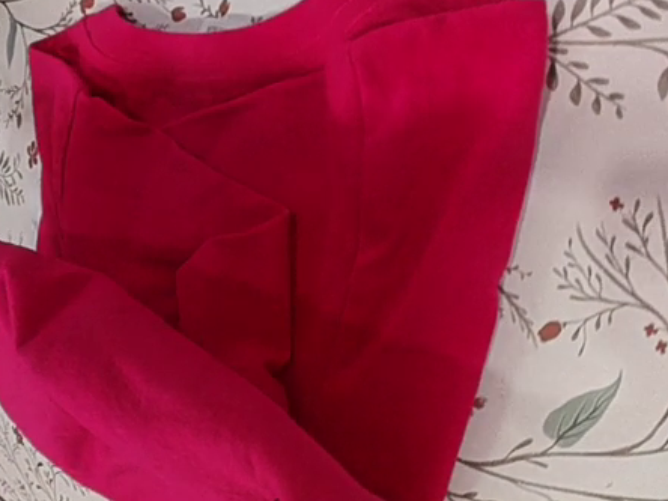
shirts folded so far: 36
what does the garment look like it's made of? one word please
fabric
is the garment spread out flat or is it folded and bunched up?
folded and bunched up
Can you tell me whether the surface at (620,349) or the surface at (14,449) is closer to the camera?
The surface at (620,349).
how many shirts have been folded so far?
36 shirts have been folded so far.
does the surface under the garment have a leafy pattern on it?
yes, it does
